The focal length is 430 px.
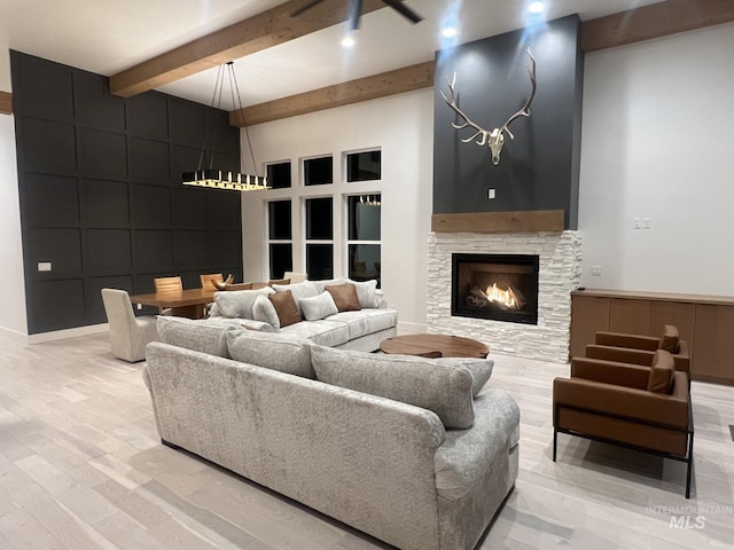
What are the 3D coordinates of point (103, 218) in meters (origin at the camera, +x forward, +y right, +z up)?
(6.54, -4.02, 0.87)

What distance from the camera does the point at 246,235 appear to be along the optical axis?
869cm

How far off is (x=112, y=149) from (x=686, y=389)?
7.57 meters

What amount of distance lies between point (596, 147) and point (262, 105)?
18.5ft

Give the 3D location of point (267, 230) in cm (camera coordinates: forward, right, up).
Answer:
(854, -198, 88)

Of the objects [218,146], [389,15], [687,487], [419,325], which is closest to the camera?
[687,487]

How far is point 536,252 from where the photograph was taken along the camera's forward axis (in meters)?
5.14

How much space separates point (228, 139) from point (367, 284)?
458 cm

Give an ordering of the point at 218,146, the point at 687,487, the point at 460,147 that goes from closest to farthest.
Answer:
the point at 687,487 < the point at 460,147 < the point at 218,146

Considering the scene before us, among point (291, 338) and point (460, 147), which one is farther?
point (460, 147)

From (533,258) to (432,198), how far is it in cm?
159

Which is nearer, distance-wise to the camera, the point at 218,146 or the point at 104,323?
the point at 104,323

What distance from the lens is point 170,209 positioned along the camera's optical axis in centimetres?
742

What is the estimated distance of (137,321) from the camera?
5.09 metres

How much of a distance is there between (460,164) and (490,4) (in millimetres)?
1759

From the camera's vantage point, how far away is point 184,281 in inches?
303

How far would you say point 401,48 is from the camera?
18.2ft

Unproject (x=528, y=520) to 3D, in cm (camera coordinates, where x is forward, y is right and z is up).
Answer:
(224, 84, -129)

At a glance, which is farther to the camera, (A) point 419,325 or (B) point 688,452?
(A) point 419,325

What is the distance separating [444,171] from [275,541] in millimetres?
4668

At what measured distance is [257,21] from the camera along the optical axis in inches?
180

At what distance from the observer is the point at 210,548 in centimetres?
205

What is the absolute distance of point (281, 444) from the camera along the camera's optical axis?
2.28m
